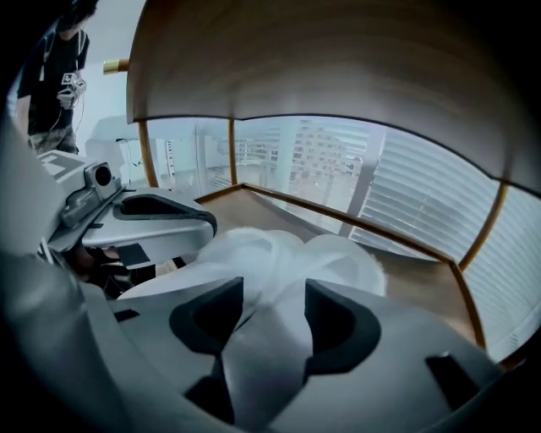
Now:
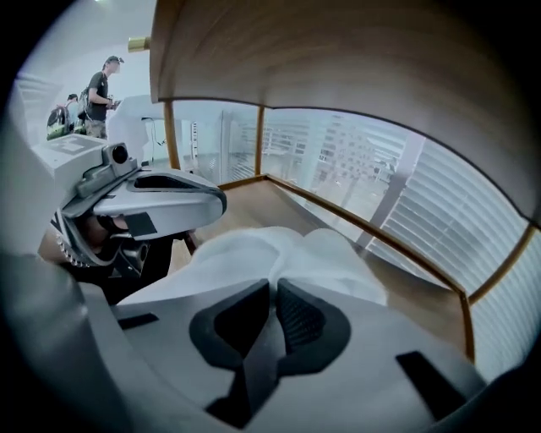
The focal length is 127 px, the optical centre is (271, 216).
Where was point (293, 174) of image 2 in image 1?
[272, 180]
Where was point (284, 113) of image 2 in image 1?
[255, 123]
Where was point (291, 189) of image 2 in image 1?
[270, 194]
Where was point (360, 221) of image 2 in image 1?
[341, 215]
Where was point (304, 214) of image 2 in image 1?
[287, 216]
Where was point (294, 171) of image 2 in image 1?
[272, 177]
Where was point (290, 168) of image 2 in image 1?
[268, 175]
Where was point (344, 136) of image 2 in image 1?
[312, 138]
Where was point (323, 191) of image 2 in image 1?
[302, 192]
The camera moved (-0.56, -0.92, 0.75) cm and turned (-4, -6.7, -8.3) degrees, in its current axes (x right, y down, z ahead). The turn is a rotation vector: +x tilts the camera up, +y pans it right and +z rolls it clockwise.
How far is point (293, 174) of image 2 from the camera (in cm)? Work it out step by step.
Same point in image 1: (272, 180)
Lens distortion: small
With the camera's turn undone = (272, 180) rotated by (4, 6.7, 8.3) degrees = (293, 171)
Parallax in y = 171 - 174 = -3 px, too small to triangulate
Depth: about 47.9 cm
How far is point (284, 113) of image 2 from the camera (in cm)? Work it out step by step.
Same point in image 1: (255, 123)
Lens distortion: too large to triangulate
Depth: about 41.1 cm
